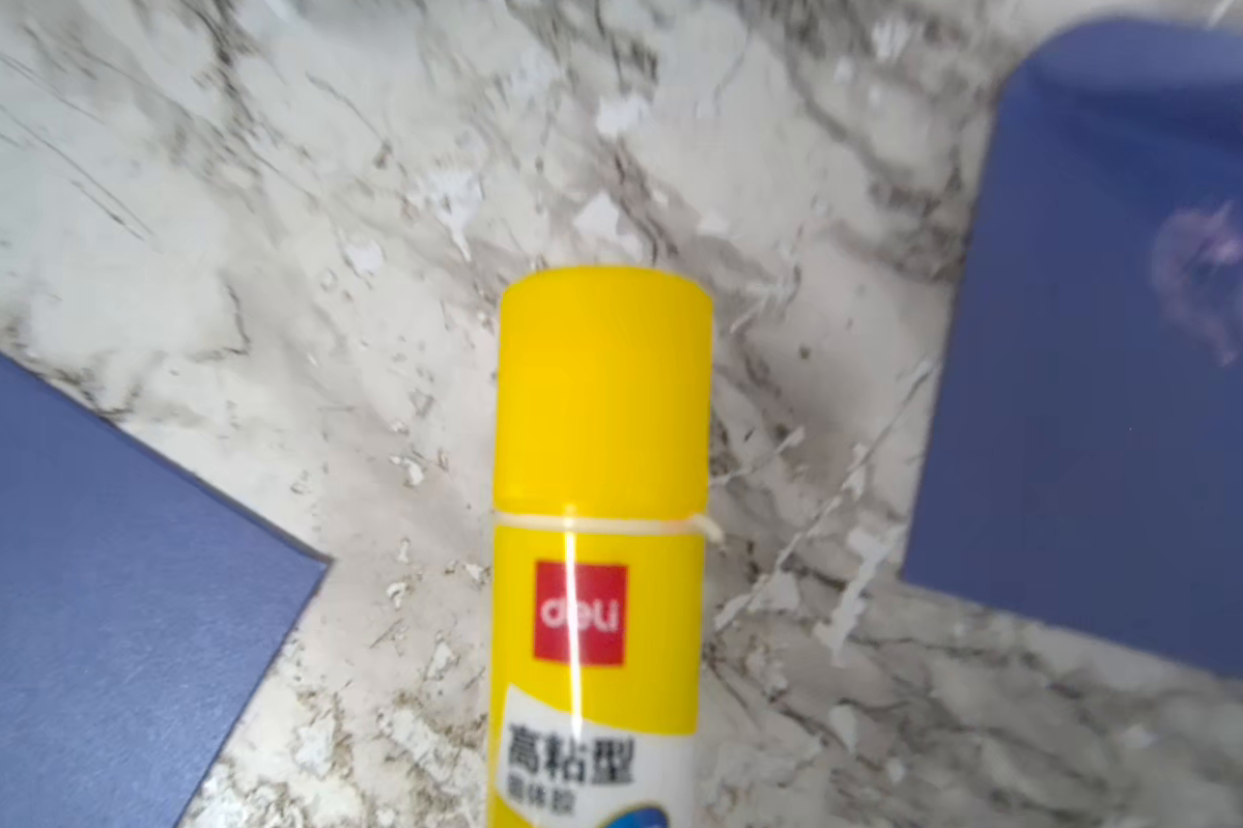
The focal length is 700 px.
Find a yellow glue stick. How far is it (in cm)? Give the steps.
Location: (605, 333)
Endpoints: (490, 696), (696, 703)
Apparent size = √((696 - 490)² + (703 - 696)²) = 206 px
Physical size ≈ 2.1 cm
Depth = focal length · physical size / apparent size = 700 · 2.1 / 206 = 7.1 cm
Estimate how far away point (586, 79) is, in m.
0.156
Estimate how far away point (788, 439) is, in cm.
15.2
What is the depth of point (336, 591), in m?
0.144
